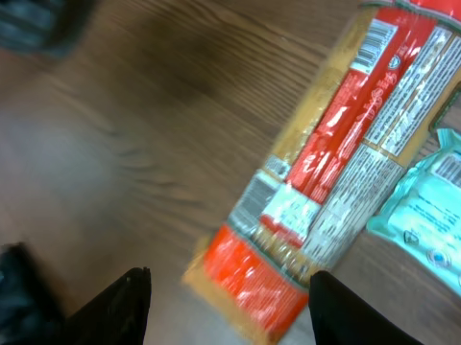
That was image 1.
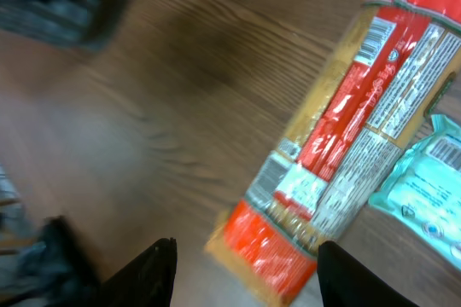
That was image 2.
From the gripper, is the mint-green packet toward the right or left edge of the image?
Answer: right
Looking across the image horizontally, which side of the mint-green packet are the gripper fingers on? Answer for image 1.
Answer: left
